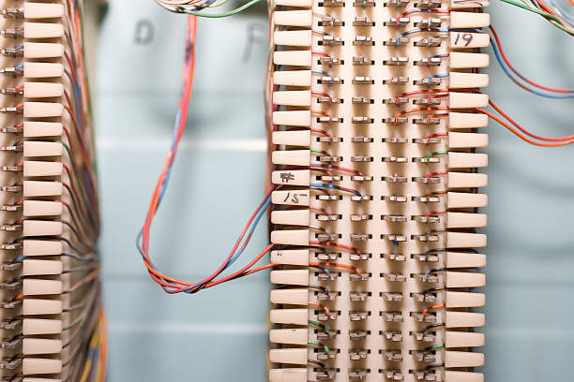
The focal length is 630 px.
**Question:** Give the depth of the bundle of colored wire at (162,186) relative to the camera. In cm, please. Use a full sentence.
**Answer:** The bundle of colored wire at (162,186) has a depth from the camera of 16.8 cm.

